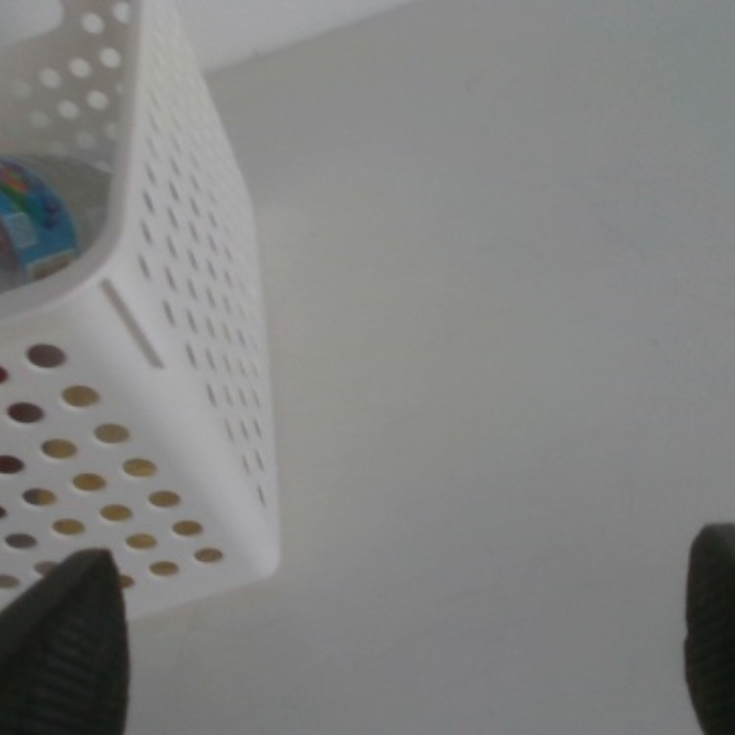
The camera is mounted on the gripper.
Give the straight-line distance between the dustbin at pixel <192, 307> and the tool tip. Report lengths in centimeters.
About 17.6 centimetres.
